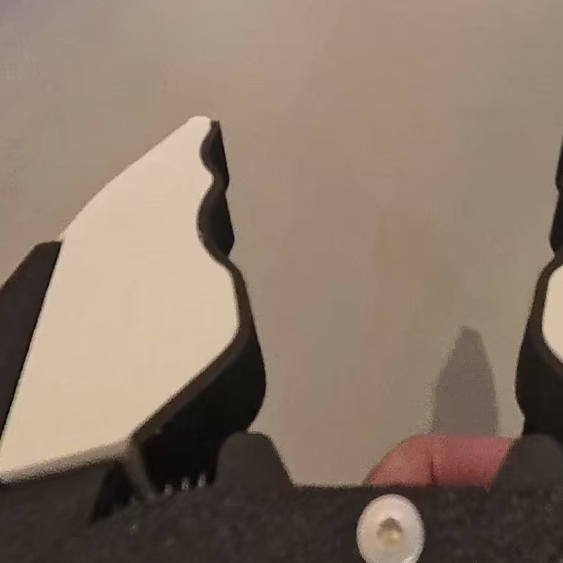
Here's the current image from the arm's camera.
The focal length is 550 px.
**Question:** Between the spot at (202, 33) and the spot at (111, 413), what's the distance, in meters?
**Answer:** about 0.266 meters

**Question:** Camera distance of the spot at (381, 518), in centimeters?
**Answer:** about 5.7 centimeters

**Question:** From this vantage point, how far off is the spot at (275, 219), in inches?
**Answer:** about 9.3 inches

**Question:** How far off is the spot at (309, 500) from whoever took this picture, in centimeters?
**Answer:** about 5.8 centimeters

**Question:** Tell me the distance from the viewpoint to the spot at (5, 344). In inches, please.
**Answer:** about 3.3 inches

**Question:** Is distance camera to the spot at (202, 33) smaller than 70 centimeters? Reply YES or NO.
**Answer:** YES

